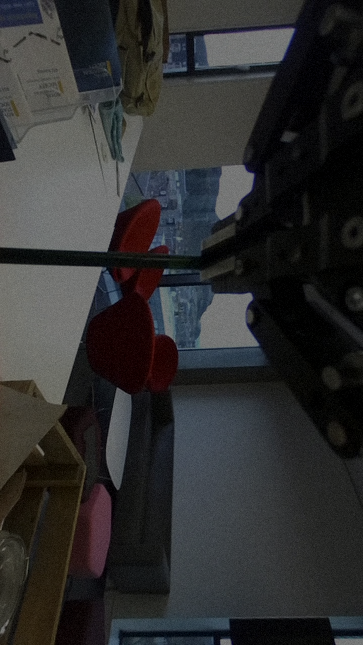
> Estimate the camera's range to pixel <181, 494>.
Roughly 4.09 metres
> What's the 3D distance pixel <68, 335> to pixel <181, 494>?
Roughly 3.80 metres
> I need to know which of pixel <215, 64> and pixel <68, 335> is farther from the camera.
Pixel <215, 64>
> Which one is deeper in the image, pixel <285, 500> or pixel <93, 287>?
Pixel <285, 500>
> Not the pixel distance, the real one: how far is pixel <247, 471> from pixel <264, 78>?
Roughly 4.09 metres
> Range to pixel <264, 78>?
Roughly 2.94 metres
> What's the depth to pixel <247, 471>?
Roughly 4.23 metres
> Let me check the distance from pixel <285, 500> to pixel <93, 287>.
Roughly 3.90 metres
